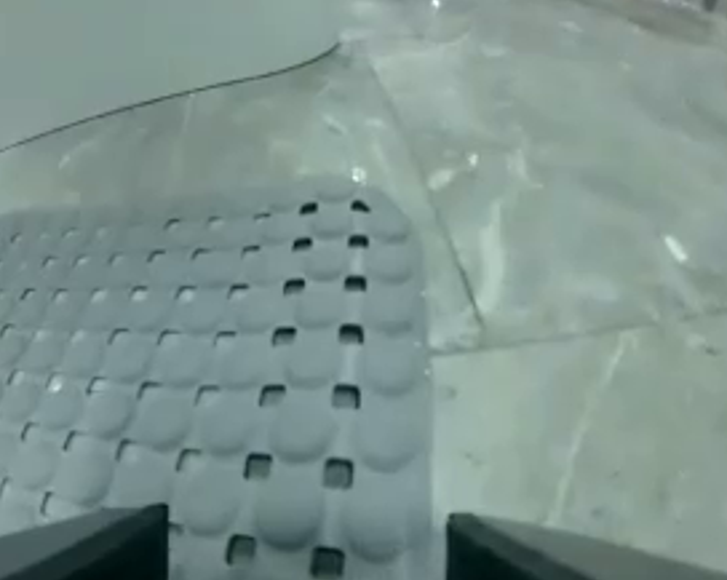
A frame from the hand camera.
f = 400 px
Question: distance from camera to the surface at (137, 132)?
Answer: Approximately 32.2 cm.

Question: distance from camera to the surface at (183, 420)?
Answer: Approximately 14.4 cm.

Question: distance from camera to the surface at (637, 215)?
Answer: Approximately 21.8 cm.

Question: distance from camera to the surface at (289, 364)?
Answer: Approximately 16.1 cm.

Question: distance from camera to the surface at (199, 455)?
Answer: Approximately 13.4 cm.

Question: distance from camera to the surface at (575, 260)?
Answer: Approximately 19.7 cm.

